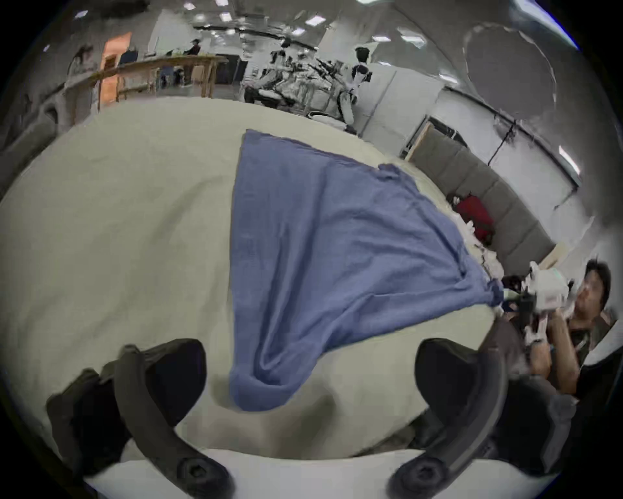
- Find the depth of the spot at (x=387, y=103).
- 233.6 centimeters
- Is the spot at (x=432, y=194) at less than 130 centimeters from the camera? Yes or no?
- yes
- Distance of the spot at (x=241, y=258) from the lens?
- 15.8 centimeters
- Report the point-to-point distance between the spot at (x=432, y=194) and the spot at (x=274, y=142).
- 77.3 centimeters
- What's the depth of the spot at (x=274, y=142) in this frame?
- 34.7 centimeters
- Tell me the distance from the camera to the spot at (x=391, y=110).
- 231.1 centimeters
- Determine whether the spot at (x=258, y=103) is located at a distance greater than 100 centimeters from the camera. Yes or no?
- yes
